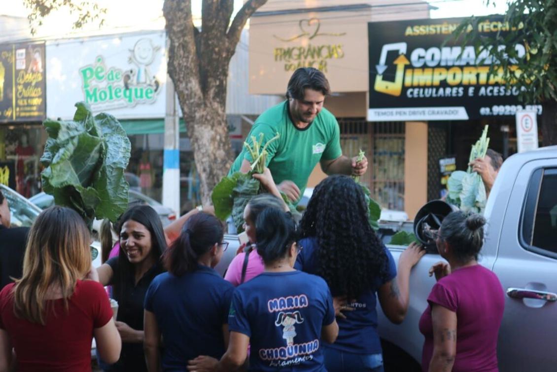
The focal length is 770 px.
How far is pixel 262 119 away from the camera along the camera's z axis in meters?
5.11

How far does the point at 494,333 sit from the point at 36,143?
72.9ft

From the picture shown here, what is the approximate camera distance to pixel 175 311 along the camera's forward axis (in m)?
3.72

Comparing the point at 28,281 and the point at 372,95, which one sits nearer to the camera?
the point at 28,281

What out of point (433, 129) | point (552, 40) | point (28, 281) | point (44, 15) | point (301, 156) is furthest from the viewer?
point (433, 129)

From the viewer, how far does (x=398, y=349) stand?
4.45 metres

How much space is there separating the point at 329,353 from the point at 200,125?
9496 millimetres

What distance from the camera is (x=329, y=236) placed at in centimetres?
387

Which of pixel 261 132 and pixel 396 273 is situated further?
pixel 261 132

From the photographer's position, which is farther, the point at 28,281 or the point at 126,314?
the point at 126,314

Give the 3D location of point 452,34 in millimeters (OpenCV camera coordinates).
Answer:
(1857, -1615, 8164)

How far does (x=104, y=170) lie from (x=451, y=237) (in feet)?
6.02

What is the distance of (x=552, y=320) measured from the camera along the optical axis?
3.81 m

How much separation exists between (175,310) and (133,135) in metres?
18.4

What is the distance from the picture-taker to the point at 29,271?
134 inches

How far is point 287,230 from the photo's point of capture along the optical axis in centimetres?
360

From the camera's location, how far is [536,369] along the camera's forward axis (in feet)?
12.7

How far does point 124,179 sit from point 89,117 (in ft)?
1.28

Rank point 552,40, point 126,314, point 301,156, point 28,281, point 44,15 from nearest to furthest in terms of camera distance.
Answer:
point 28,281
point 126,314
point 301,156
point 552,40
point 44,15

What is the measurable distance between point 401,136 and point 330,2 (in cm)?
334

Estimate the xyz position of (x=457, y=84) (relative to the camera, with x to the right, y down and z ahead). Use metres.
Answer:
(3.43, -1.95, 14.71)

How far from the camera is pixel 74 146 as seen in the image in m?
3.93

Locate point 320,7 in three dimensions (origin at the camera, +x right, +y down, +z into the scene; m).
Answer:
(0.91, -3.86, 16.56)
